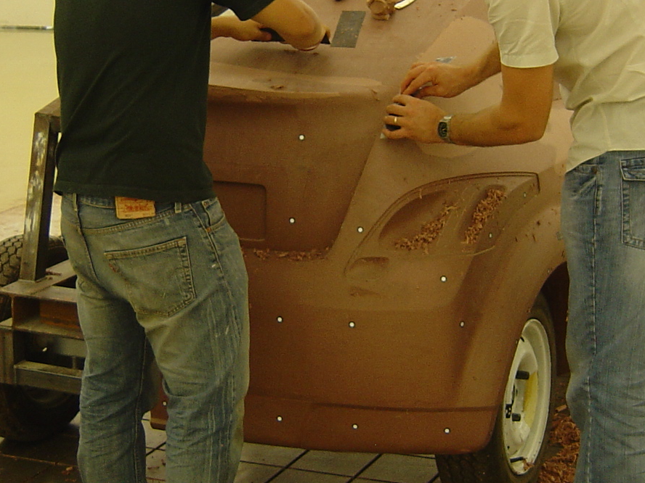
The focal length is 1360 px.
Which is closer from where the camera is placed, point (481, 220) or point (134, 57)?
point (134, 57)

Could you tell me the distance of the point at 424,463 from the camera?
12.1 feet

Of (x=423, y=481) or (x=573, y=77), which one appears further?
(x=423, y=481)

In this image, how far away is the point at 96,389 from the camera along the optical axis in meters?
2.99

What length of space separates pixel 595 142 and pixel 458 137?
292 millimetres

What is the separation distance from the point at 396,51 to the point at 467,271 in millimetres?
596

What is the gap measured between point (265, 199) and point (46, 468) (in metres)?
1.09

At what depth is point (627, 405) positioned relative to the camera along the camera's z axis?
9.45 ft

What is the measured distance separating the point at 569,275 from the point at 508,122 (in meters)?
0.62

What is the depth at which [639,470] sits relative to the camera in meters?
2.92

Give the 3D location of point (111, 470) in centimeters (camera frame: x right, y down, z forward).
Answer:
(-46, 50, 300)

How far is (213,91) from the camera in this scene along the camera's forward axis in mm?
3169

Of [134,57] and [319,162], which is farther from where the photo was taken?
[319,162]

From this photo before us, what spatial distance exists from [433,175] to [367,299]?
1.13ft

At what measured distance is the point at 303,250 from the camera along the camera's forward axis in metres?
3.18

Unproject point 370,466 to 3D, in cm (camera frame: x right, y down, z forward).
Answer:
(13, 61, 370)

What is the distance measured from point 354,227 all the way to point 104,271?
0.62 m

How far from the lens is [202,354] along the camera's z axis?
279 centimetres

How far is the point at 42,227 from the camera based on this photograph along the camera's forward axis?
12.1 feet

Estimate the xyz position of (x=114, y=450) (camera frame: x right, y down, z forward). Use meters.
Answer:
(-0.45, 0.45, 2.99)

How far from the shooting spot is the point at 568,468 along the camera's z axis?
3.57m
